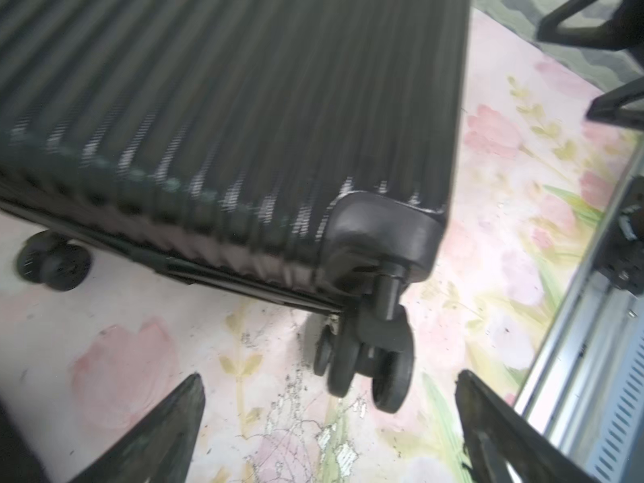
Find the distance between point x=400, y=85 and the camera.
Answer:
Somewhere near 17.0 centimeters.
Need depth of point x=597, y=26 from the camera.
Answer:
Maybe 20.3 centimeters.
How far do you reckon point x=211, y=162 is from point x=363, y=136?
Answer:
It comes to 8.6 centimeters.
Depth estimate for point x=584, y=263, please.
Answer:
I'd estimate 39.1 centimeters.
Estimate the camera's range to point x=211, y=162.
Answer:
It's 14.8 centimeters away.
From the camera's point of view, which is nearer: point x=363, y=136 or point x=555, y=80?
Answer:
The closer one is point x=363, y=136.
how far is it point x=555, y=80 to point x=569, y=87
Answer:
I'd say 2.9 centimeters.
